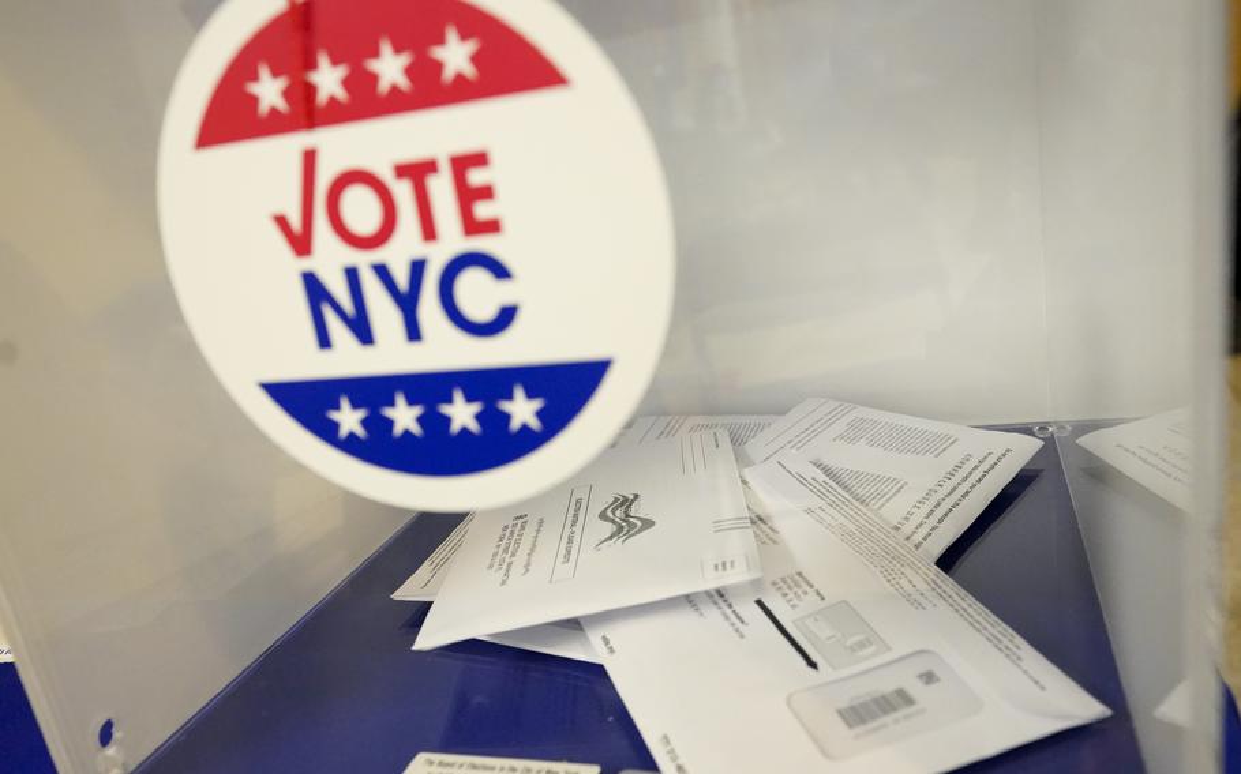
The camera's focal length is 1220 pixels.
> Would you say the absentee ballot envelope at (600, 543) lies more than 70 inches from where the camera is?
no
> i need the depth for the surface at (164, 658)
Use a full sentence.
The surface at (164, 658) lies at roughly 74.0 centimetres from the camera.
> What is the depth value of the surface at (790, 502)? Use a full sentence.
From where the picture was taken, the surface at (790, 502) is about 78.4 centimetres away.
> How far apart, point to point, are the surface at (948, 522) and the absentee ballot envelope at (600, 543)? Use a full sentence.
The actual distance between the surface at (948, 522) and the absentee ballot envelope at (600, 543) is close to 21.9 centimetres.
